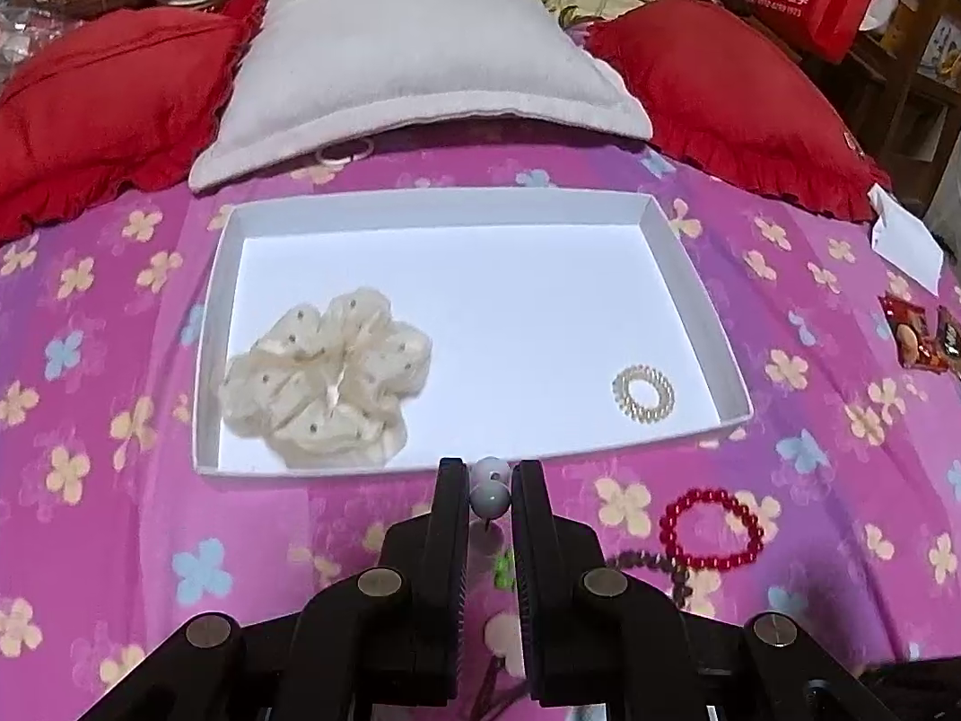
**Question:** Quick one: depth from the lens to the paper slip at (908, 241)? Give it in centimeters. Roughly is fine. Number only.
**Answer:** 50

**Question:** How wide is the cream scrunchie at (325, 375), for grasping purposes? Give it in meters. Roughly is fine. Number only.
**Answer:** 0.10

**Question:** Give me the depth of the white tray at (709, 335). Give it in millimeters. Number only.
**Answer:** 369

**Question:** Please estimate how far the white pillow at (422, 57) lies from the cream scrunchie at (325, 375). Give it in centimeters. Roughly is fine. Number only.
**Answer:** 29

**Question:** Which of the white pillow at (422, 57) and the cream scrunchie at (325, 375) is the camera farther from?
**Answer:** white pillow

